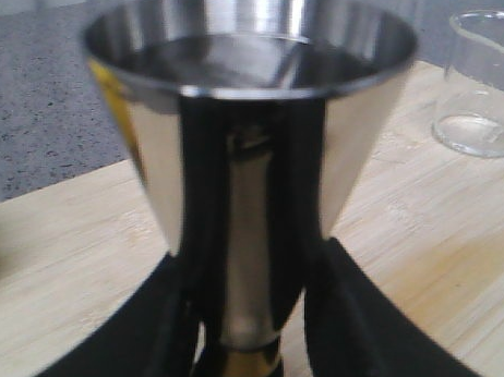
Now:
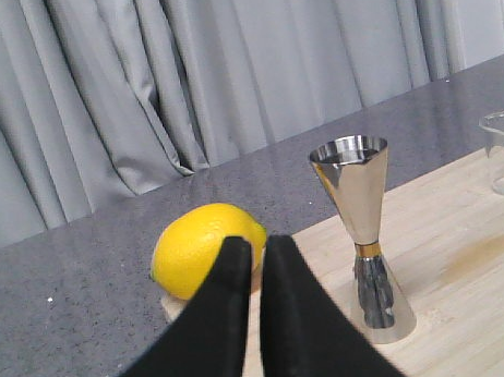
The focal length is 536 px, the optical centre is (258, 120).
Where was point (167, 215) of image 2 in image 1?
out of view
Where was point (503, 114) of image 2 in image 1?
[490, 16]
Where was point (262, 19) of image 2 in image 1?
out of view
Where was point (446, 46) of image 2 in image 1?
out of view
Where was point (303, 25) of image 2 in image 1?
out of view
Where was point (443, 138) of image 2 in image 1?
hidden
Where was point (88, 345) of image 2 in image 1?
out of view
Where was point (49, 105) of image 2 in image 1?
out of view
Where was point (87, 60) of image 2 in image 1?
out of view
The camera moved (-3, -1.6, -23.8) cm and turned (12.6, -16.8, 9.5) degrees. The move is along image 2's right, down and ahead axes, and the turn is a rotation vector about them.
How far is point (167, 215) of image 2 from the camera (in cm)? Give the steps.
Match in image 1: out of view, so can't triangulate
Depth by eye ~ 64.7 cm
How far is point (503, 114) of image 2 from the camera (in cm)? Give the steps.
Match in image 1: (490, 16)
Lens distortion: small
With the camera's turn undone = (490, 16) rotated by (-12.6, 16.8, -9.5) degrees = (684, 70)
Shift in x = 684 - 503 = 181 px
Pixels from centre = 684 - 258 = 426 px
Depth = (focal length * move right - pixels from centre * move ahead) / shift = (536 * (-3) - 426 * (-23.8)) / 181 = (-1608 - (-10138.8)) / 181 = 8530.8 / 181 = 47.1 cm
